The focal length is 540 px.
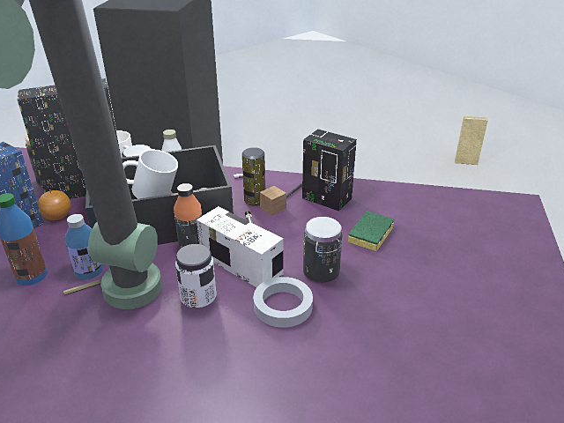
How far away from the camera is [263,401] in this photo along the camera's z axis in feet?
2.754

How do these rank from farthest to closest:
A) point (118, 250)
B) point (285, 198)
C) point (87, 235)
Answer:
point (285, 198), point (87, 235), point (118, 250)

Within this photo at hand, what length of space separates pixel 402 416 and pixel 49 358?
58.7cm

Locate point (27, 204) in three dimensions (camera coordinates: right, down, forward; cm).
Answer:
(-56.7, -1.7, 118.3)

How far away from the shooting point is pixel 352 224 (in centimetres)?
123.2

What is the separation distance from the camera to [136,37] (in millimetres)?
2272

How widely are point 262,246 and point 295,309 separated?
0.440ft

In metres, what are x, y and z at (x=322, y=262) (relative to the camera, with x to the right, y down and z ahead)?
(0.078, 0.097, 1.031)

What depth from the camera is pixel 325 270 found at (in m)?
1.044

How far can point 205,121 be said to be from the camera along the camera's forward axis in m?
2.669

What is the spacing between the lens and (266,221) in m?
1.241

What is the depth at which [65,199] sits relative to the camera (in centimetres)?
122.8

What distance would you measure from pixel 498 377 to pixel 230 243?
0.520 meters

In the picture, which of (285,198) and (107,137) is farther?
(285,198)

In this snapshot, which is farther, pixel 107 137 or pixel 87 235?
pixel 87 235

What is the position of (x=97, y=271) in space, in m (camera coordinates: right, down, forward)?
(-0.374, 0.122, 1.080)

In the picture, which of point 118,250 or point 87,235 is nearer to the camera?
point 118,250

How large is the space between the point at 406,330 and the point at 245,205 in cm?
50.7

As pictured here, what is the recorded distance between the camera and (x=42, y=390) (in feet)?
2.797

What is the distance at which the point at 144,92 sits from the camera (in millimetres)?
2411

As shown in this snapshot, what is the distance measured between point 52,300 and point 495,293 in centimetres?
84.9

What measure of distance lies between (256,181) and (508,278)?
57.0cm

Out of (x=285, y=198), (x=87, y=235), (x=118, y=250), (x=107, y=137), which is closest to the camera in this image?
(x=107, y=137)
